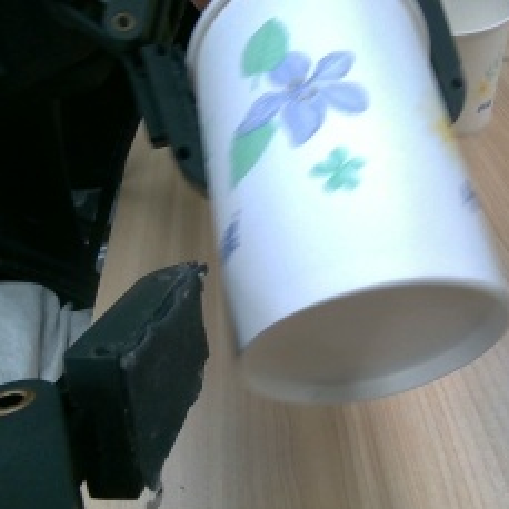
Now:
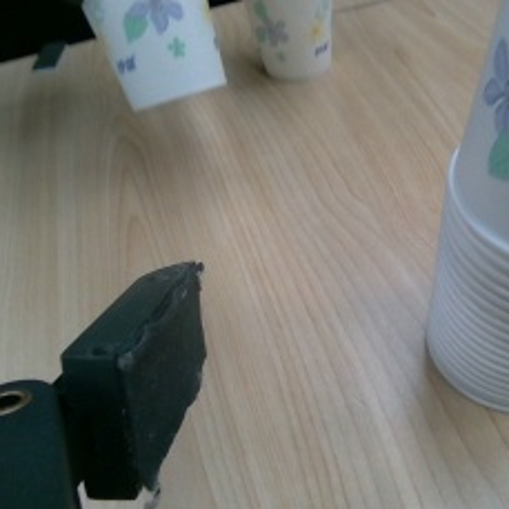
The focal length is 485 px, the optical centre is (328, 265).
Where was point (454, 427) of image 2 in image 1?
out of view
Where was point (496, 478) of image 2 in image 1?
out of view
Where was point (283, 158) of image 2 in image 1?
hidden
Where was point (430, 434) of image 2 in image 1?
out of view
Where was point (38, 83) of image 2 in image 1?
hidden
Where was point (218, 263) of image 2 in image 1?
hidden
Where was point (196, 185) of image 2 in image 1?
hidden
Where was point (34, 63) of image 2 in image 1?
hidden
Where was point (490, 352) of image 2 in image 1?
out of view
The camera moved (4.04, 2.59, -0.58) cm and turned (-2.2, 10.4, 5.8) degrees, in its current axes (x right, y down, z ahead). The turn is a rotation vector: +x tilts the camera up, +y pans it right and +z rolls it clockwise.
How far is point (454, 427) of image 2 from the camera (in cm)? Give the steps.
Match in image 1: out of view, so can't triangulate
Depth by eye ~ 19.7 cm
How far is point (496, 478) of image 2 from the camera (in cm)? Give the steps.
Match in image 1: out of view, so can't triangulate
Depth by eye ~ 18.3 cm
